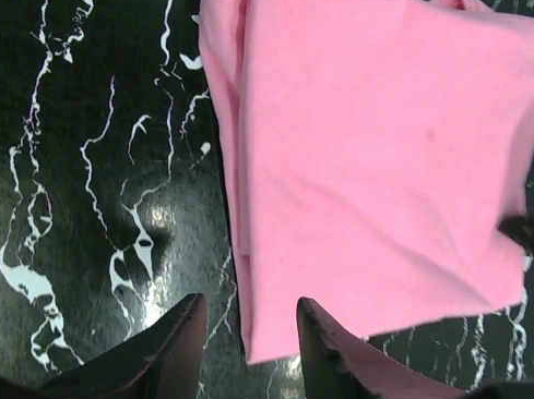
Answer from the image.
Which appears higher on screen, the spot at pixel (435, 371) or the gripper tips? The gripper tips.
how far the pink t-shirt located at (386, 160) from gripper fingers About 16.8 cm.
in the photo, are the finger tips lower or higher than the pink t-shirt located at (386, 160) Lower.
